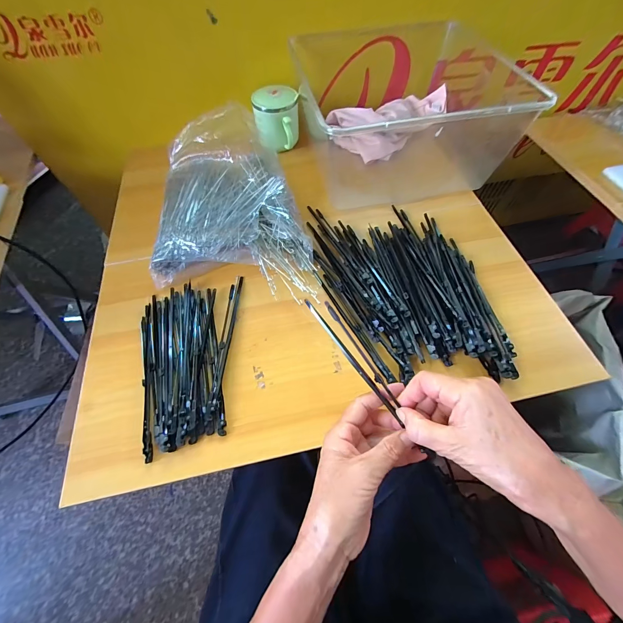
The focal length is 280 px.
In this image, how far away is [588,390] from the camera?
525mm

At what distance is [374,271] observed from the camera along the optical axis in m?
0.381

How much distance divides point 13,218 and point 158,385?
0.433 metres

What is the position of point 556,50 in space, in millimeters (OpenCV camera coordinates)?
(484, -515, 560)

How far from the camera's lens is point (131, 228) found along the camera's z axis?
1.491 feet

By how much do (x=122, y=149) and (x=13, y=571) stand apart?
0.970 m

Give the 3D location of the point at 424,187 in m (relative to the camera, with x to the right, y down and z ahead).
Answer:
(0.190, -0.210, 0.478)

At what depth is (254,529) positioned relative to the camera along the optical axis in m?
0.311

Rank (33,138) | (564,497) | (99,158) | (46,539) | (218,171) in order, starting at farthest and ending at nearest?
(46,539), (99,158), (33,138), (218,171), (564,497)

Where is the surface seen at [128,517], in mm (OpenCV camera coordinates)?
(-449, 504, 694)

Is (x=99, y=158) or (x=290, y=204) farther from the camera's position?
(x=99, y=158)

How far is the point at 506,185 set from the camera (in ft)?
3.257

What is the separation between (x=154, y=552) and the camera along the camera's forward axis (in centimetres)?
65.7

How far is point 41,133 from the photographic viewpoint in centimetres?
52.0

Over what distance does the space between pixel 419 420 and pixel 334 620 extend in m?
0.256

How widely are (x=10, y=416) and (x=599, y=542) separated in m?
1.240

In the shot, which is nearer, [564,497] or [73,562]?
[564,497]

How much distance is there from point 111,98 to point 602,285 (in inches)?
47.92

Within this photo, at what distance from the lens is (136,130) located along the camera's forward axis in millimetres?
618

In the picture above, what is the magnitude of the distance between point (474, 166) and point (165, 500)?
3.227ft

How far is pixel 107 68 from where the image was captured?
537 millimetres

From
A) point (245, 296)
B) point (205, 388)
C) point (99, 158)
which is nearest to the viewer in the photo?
point (205, 388)

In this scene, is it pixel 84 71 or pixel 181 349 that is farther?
pixel 84 71
